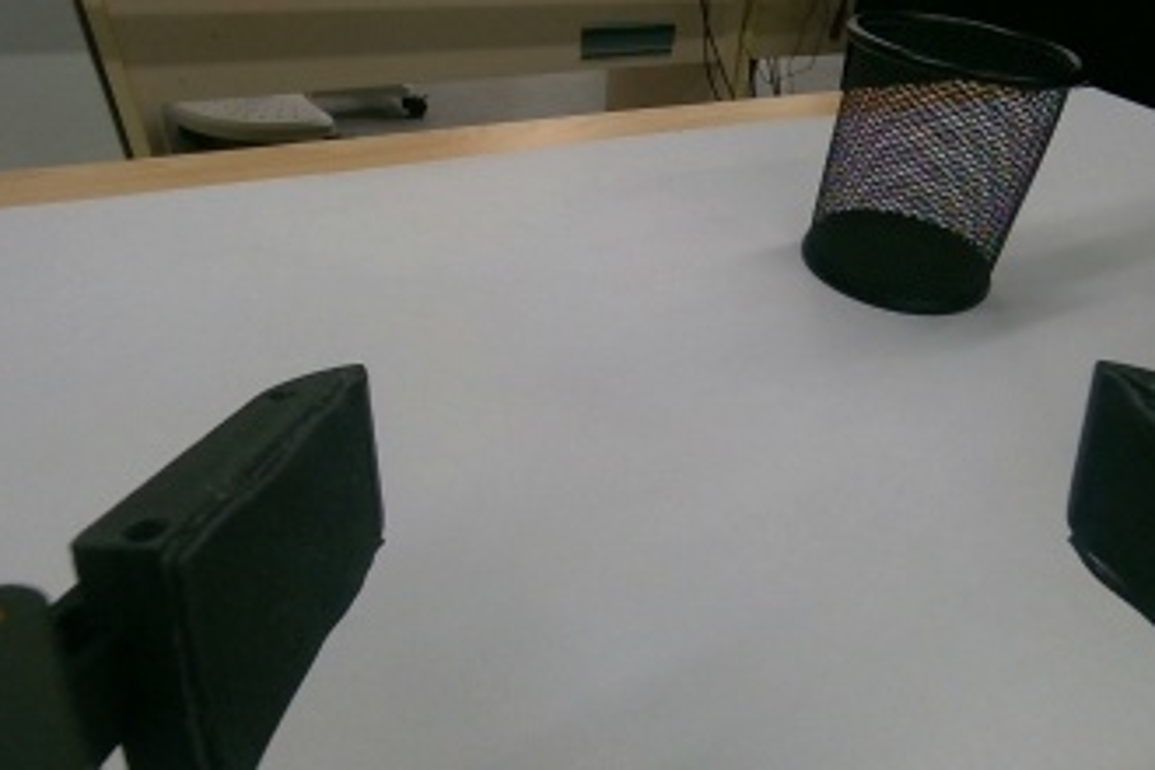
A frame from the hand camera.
**Question:** Can you estimate how long the cup is?
A) 4.9 inches B) 3.2 inches C) 2.1 inches
**Answer:** A) 4.9 inches

**Question:** is the cup thinner than 4.1 inches across
A) Yes B) No
**Answer:** A) Yes

**Question:** Tell me the distance between the camera and the cup.
A) 10.3 inches B) 14.9 inches
**Answer:** A) 10.3 inches

